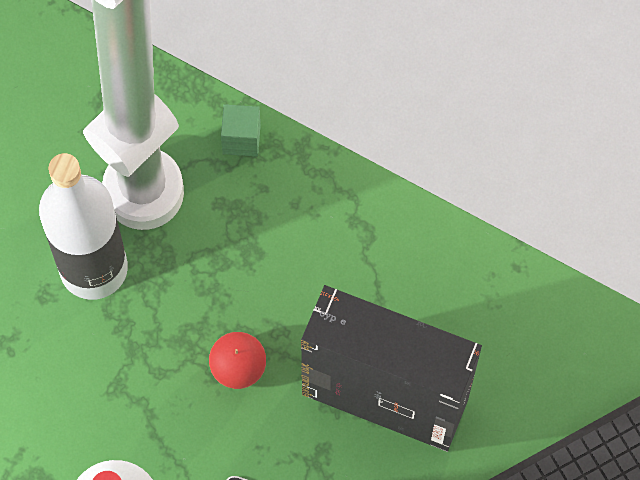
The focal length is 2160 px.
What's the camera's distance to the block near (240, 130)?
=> 7.8 feet.
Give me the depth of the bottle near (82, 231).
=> 7.2 feet.
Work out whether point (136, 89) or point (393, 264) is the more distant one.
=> Point (393, 264).
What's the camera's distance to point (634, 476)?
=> 7.5 feet.
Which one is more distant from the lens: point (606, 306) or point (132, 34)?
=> Point (606, 306).
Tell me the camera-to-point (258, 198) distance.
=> 7.9 feet.
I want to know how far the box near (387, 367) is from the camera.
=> 7.0 feet.
